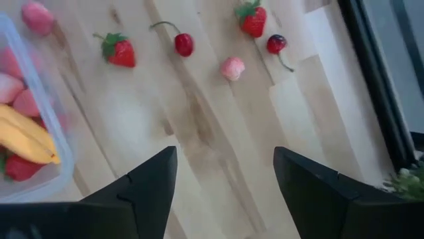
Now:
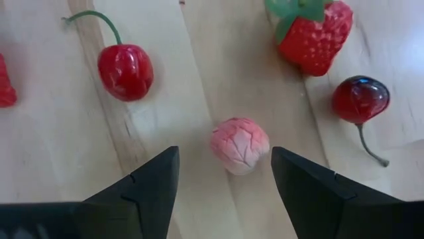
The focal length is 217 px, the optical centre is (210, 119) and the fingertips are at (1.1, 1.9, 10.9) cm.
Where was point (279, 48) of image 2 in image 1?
[242, 27]
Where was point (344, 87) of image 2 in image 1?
[270, 39]
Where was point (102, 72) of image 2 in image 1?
[176, 45]
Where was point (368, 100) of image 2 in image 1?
[279, 44]
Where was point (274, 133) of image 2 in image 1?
[245, 62]
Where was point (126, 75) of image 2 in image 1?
[185, 45]
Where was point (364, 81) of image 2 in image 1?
[277, 36]
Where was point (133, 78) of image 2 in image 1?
[188, 46]
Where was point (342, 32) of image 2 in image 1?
[263, 18]
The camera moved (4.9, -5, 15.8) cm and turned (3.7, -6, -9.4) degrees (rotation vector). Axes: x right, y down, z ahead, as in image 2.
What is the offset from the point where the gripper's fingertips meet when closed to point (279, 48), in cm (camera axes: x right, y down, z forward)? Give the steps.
Match in image 1: (242, 27)
Lens distortion: small
Without the rotation = (242, 27) rotated by (-3.7, 6, 9.4) degrees = (278, 49)
Disparity in x = 278 - 279 = -1 px, too small to triangulate
Estimated depth ≈ 10.3 cm
Right of the camera = (x - centre x) × depth / focal length = (279 - 210) × 10.3 / 217 = 3.3 cm
Down from the camera = (y - centre y) × depth / focal length = (48 - 119) × 10.3 / 217 = -3.4 cm
Offset = (right, down, depth) - fingertips = (3.3, -3.4, 10.3) - (1.1, 1.9, 10.9) = (2.2, -5.3, -0.6) cm
Between the fingers? no
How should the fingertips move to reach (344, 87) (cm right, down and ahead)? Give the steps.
Match in image 1: (270, 39)
Lens distortion: small
Without the rotation = (270, 39) rotated by (-3.7, 6, 9.4) degrees = (305, 65)
Disparity in x = 305 - 344 = -39 px
Pixels from centre = 305 - 210 = 95 px
Depth = (focal length × move right - pixels from centre × move ahead) / disparity = (217 × 4.9 - 95 × 15.8) / (-39) = (1063.3 - 1501) / (-39) = -437.7 / (-39) = 11.2 cm
Right of the camera = (x - centre x) × depth / focal length = (344 - 210) × 11.2 / 217 = 6.9 cm
Down from the camera = (y - centre y) × depth / focal length = (87 - 119) × 11.2 / 217 = -1.7 cm
Offset = (right, down, depth) - fingertips = (6.9, -1.7, 11.2) - (1.1, 1.9, 10.9) = (5.8, -3.6, 0.3) cm
Between the fingers? no
